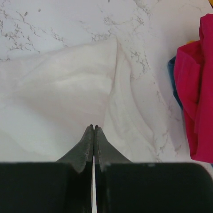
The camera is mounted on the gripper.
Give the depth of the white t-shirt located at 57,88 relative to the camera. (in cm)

29.6

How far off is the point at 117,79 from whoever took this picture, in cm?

31.8

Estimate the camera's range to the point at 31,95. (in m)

0.286

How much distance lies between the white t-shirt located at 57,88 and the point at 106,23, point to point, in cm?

16.6

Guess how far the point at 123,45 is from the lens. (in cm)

33.8

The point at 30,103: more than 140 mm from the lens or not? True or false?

True

